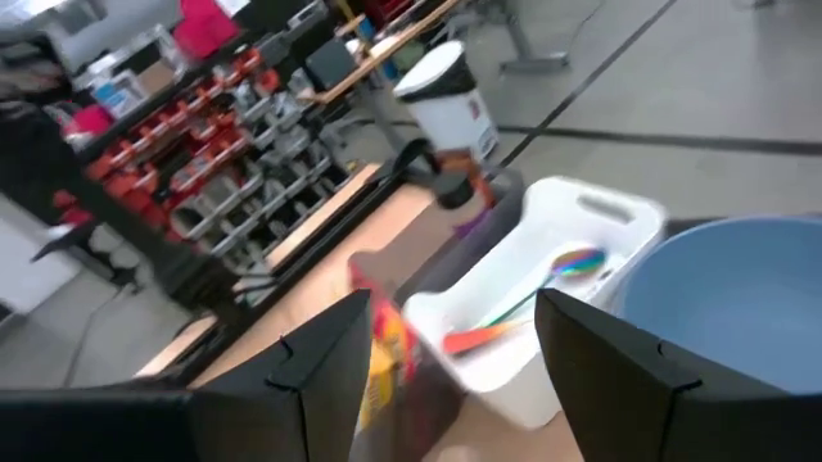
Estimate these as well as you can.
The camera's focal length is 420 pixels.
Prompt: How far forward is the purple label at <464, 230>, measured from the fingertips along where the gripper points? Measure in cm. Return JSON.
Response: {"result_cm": 31.8}

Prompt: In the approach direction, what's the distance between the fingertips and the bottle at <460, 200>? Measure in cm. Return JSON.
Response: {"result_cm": 31.1}

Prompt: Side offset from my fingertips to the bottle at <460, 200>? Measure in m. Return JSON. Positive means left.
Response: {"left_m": -0.037}

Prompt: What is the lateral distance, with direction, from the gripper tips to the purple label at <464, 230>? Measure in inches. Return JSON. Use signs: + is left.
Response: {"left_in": -1.7}

